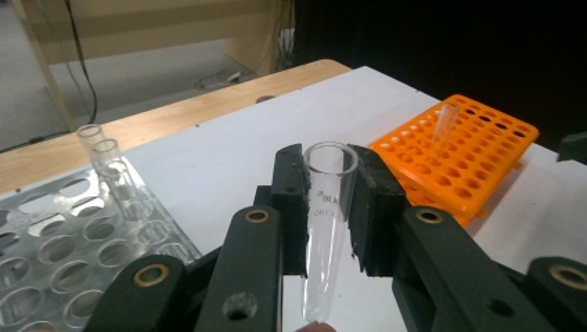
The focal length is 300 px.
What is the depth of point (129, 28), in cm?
133.2
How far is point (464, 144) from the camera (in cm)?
35.8
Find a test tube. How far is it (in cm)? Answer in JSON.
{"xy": [331, 158], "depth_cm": 10.2}
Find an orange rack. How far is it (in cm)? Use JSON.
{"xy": [449, 172], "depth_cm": 32.3}
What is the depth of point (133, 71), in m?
1.975
